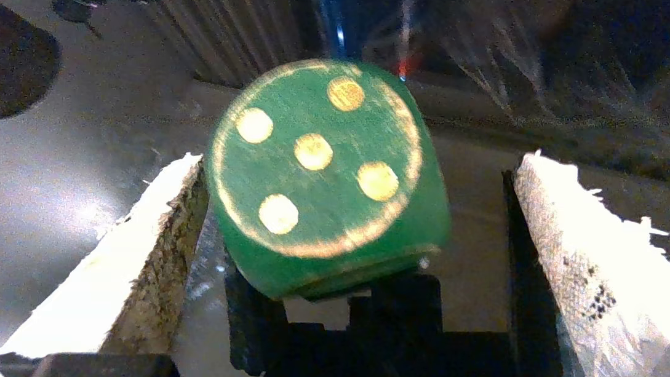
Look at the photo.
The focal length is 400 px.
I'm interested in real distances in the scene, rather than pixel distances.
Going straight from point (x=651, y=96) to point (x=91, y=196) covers 0.197 m.
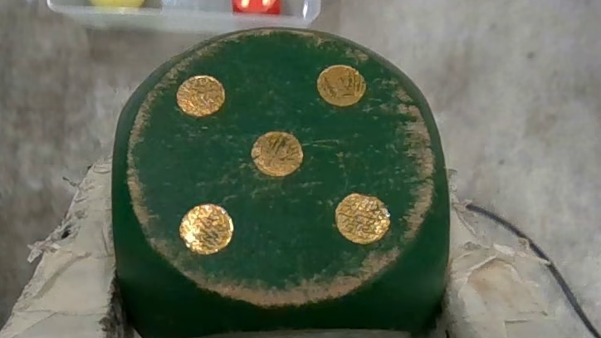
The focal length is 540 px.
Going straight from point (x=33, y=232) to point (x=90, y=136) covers 0.123 m.
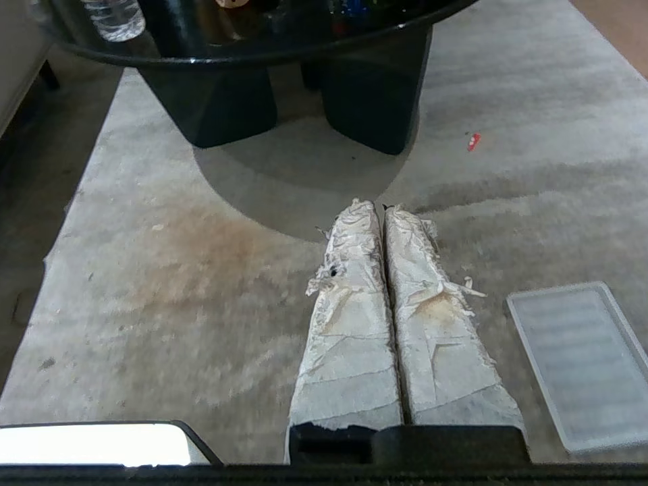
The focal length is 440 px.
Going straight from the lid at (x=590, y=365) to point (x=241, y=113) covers 0.925 m.
